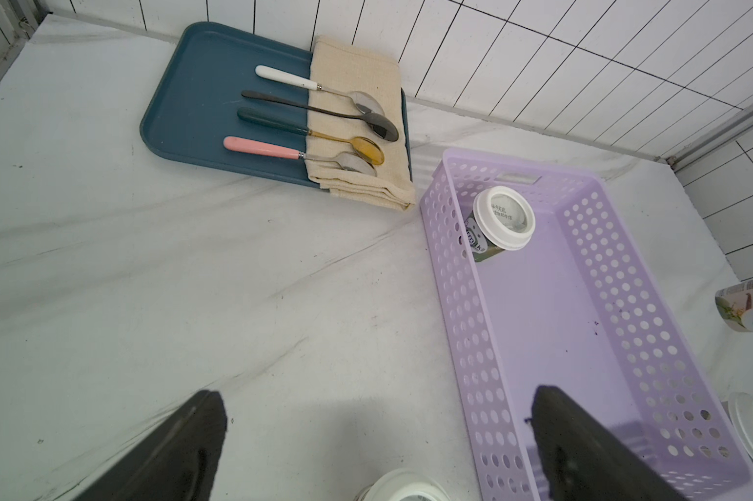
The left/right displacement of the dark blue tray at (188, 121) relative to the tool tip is 20.3 centimeters left.
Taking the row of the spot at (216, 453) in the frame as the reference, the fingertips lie above it.
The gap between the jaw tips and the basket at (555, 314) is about 40.8 centimeters.
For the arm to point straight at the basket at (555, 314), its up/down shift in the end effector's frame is 20.6 centimeters down.
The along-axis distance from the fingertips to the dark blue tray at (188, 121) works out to 31.6 centimeters.
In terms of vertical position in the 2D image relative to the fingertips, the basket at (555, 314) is further up.
